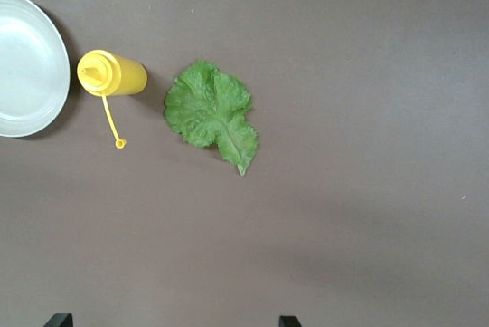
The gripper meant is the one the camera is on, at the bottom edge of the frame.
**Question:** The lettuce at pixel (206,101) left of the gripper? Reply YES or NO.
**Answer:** NO

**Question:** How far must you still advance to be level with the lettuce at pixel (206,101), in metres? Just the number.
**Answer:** 0.353

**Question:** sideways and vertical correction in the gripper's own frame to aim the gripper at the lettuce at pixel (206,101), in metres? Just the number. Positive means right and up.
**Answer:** (0.021, 0.154)

